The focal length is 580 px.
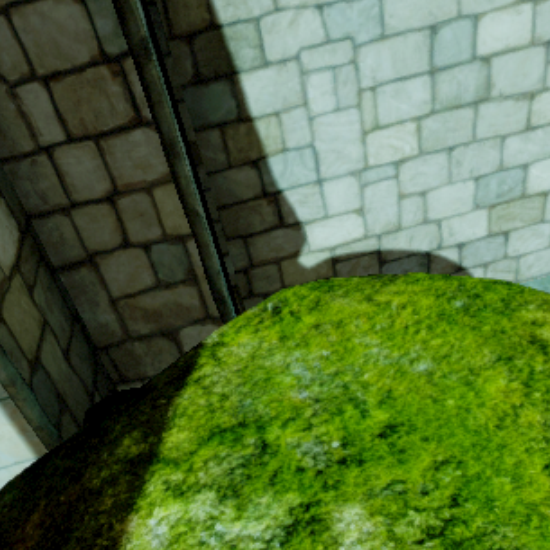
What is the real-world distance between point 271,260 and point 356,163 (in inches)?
42.4

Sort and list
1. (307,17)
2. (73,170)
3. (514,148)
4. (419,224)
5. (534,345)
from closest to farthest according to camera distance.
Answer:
(534,345) → (73,170) → (307,17) → (514,148) → (419,224)

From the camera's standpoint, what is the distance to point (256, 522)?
1332 mm

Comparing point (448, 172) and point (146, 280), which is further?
point (448, 172)

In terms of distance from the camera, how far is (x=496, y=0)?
146 inches

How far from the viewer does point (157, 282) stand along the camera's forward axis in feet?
12.6

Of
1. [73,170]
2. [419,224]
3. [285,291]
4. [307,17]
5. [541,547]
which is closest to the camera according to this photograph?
[541,547]

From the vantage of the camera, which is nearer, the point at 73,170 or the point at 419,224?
the point at 73,170

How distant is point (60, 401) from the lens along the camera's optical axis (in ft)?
10.7

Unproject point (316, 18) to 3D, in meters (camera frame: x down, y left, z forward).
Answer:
(-1.67, -0.27, 3.57)

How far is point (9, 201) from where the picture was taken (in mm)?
3113

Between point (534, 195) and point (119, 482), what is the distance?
4382 millimetres

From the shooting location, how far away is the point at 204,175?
417 cm

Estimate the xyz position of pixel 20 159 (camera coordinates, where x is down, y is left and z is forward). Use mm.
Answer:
(-650, 1409, 3089)

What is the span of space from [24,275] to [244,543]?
2295 mm

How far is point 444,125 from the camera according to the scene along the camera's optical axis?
426cm

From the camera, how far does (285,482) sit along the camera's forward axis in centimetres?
141

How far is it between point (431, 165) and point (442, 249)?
0.90 metres

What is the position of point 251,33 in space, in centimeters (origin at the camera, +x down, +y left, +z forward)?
(-157, 15, 355)

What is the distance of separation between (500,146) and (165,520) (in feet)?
13.2

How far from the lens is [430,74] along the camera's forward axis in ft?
13.0

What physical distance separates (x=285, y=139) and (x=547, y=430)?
300cm

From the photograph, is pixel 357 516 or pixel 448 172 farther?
pixel 448 172
